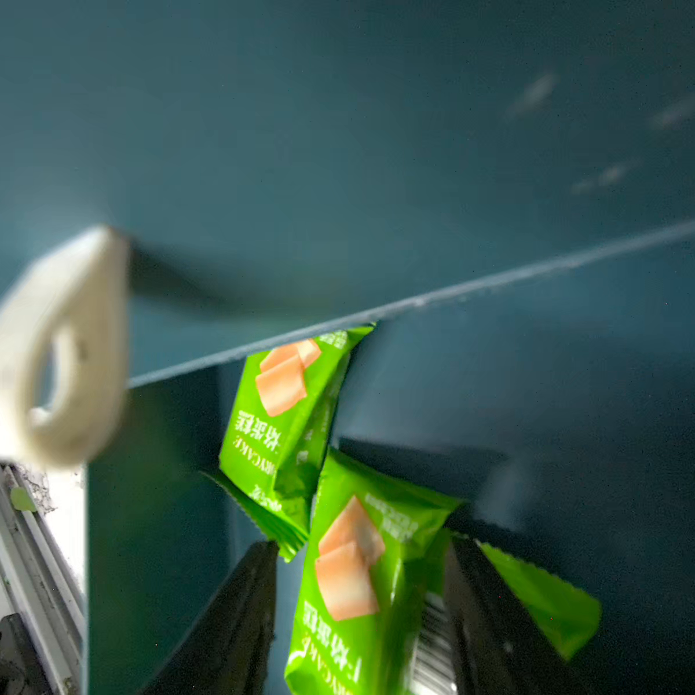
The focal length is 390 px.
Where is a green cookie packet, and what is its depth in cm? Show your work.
Pixel: (349, 578)
Endpoints: (303, 568), (420, 606)
Span in the image = √((420 − 303)² + (606 − 568)²) = 123 px
Actual span ≈ 3.2 cm
Depth = focal length × actual span ÷ span in the image = 390 × 3.2 ÷ 123 = 10.1 cm
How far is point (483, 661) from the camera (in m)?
0.067
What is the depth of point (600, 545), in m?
0.097
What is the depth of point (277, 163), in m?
0.041
